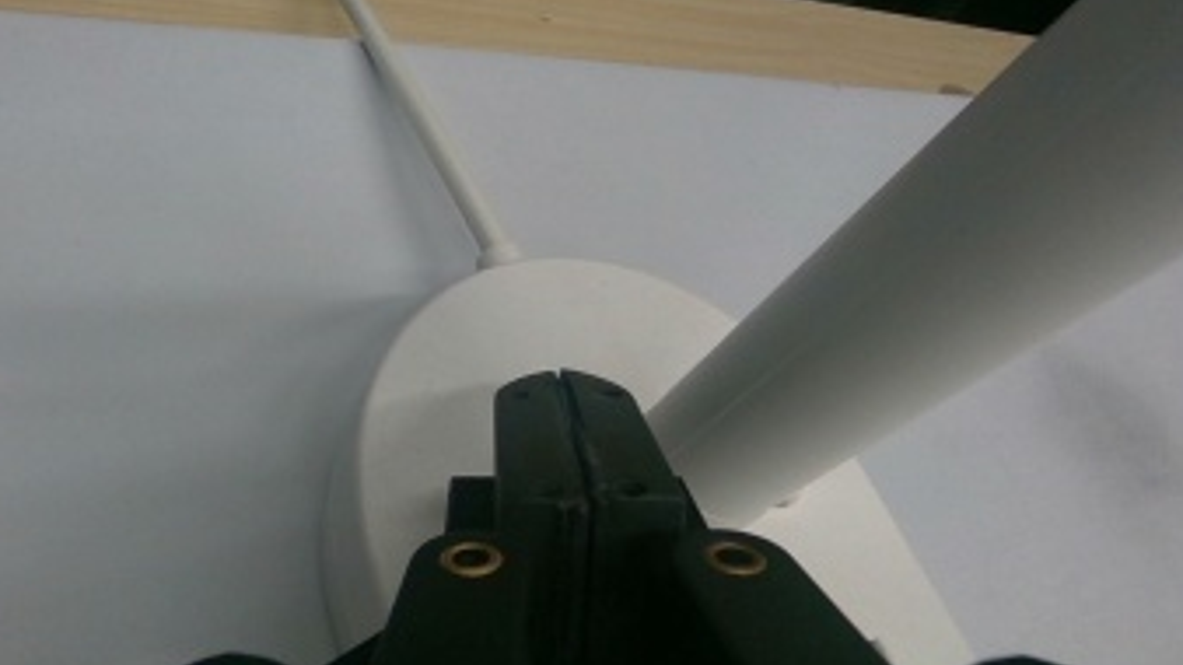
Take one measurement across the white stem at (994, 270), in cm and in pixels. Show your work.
Physical size ≈ 2.1 cm
Endpoints: (903, 173), (1052, 331)
Size in the image = √((1052 − 903)² + (331 − 173)²) = 217 px
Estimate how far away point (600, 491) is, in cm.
7.5
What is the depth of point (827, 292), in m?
0.08
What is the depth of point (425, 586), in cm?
6.5
